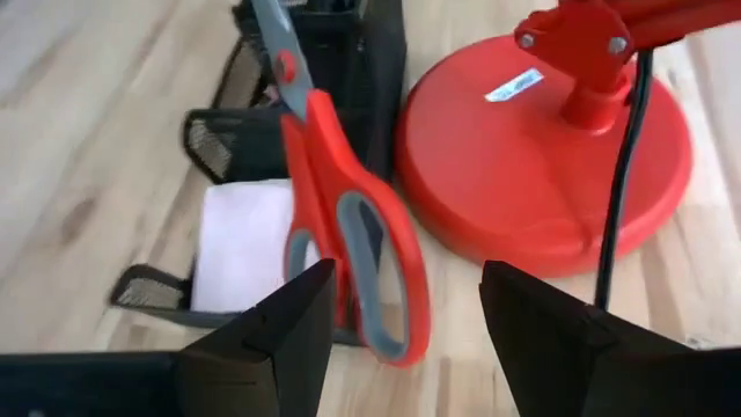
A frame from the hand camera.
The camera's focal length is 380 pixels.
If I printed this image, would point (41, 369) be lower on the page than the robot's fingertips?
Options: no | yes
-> yes
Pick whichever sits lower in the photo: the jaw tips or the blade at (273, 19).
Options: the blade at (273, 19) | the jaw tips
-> the jaw tips
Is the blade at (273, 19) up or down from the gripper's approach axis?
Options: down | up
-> up
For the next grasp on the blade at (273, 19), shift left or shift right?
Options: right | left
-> left
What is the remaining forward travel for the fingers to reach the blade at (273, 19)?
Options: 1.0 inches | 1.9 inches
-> 1.9 inches
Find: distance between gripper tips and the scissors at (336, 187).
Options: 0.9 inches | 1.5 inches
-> 1.5 inches
